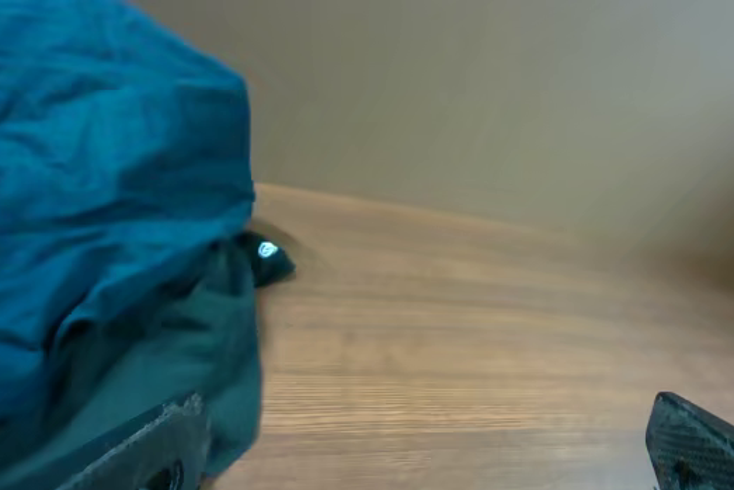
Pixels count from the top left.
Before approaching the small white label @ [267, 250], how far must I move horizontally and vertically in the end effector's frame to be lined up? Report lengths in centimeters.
Left by 15.2 centimeters, down by 11.0 centimeters
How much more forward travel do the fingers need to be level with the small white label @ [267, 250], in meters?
0.307 meters
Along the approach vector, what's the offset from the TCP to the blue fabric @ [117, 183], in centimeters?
19.4 centimeters
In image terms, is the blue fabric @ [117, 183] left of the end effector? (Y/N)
Y
